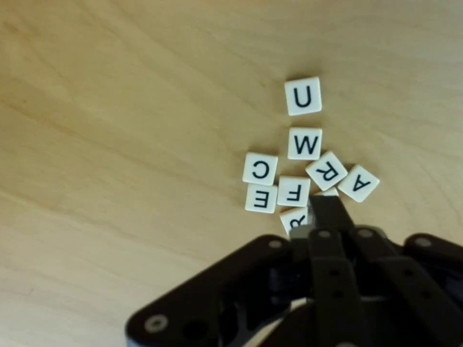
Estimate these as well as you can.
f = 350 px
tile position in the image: (359, 183)
